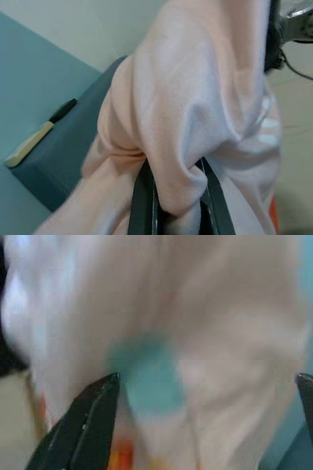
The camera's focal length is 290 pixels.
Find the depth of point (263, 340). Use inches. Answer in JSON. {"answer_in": 4.8}
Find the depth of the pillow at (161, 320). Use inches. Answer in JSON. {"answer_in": 4.1}
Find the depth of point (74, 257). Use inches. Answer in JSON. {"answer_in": 3.3}
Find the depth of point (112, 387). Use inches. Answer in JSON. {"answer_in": 3.7}
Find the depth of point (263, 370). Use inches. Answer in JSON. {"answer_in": 5.1}
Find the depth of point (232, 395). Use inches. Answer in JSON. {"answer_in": 4.9}
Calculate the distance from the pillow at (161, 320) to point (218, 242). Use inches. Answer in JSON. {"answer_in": 1.3}
